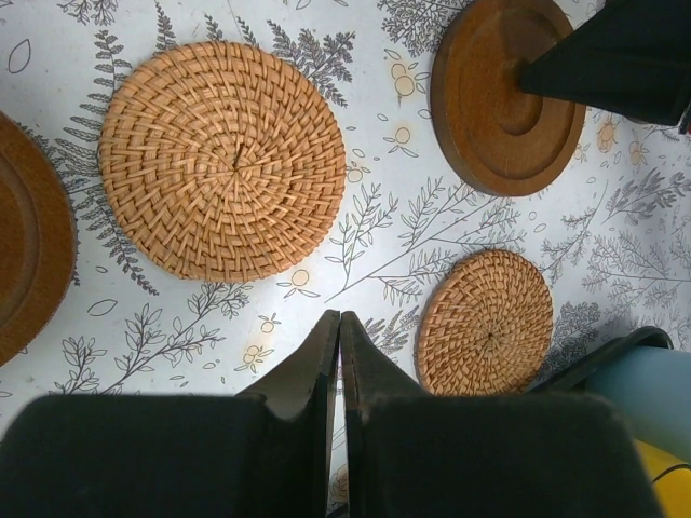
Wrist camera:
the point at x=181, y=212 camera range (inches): 6.6
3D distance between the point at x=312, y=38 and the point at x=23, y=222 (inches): 5.3
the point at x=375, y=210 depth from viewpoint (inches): 8.3
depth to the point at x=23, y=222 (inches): 5.5
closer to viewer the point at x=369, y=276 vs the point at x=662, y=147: point at x=369, y=276
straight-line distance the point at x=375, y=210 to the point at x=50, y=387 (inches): 6.2
